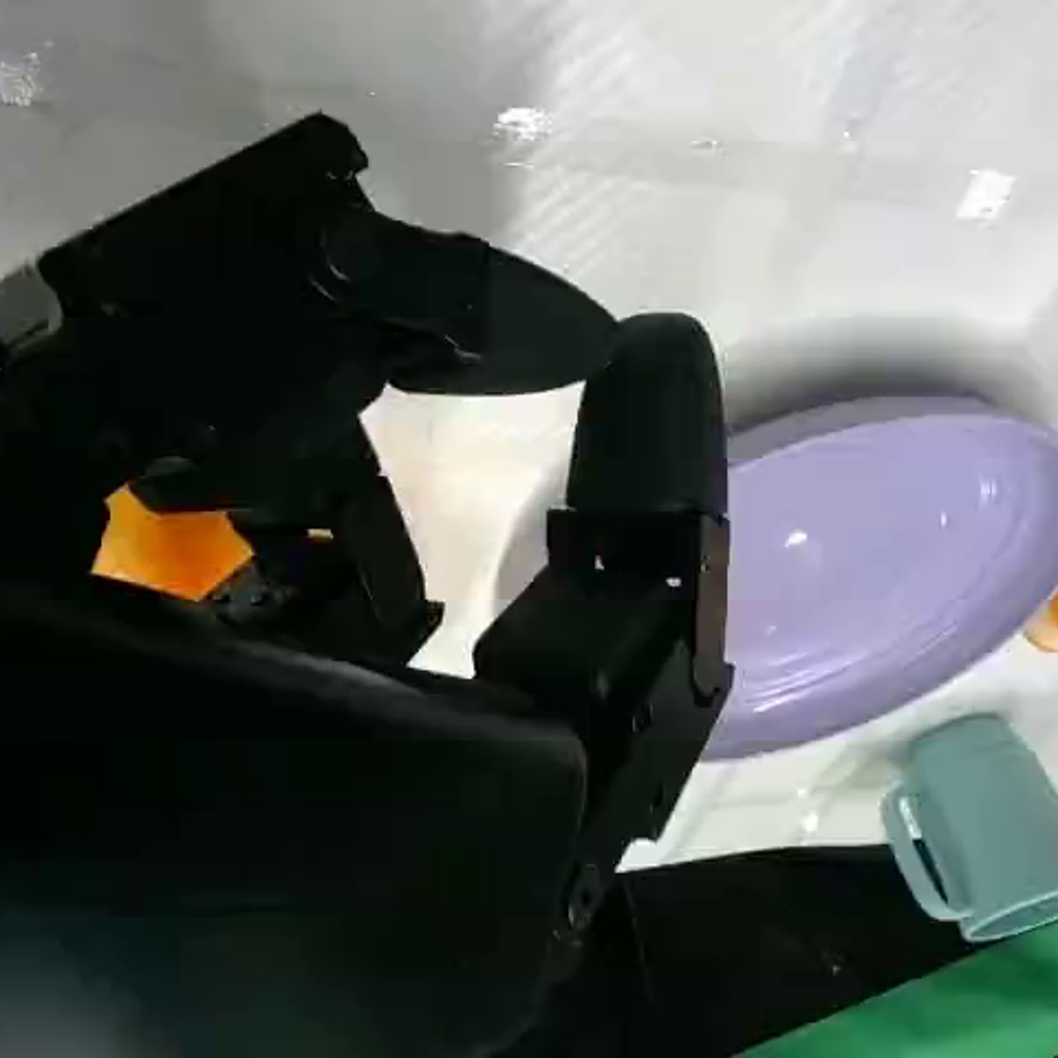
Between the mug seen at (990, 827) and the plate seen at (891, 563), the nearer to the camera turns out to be the plate.
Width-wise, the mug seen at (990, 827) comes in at 3.4 in.
